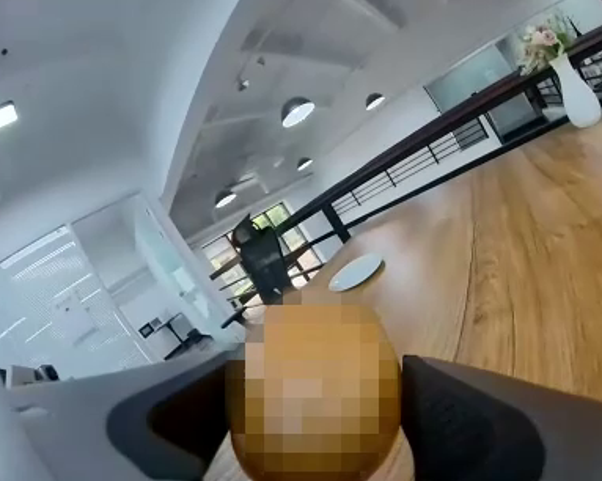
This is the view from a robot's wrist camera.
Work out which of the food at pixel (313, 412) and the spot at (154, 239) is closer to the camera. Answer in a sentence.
From the camera's viewpoint, the closer of the food at pixel (313, 412) and the spot at (154, 239) is the food at pixel (313, 412).
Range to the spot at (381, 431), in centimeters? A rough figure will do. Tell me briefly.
The depth of the spot at (381, 431) is 7cm.
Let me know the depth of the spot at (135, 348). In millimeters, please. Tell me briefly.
Measured from the camera, the spot at (135, 348) is 2247mm away.
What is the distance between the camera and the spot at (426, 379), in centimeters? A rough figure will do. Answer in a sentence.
From where the picture was taken, the spot at (426, 379) is about 7cm away.
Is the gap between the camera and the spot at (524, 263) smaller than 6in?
No
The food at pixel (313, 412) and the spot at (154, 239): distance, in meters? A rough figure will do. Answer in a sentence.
The distance of the food at pixel (313, 412) from the spot at (154, 239) is about 3.61m.
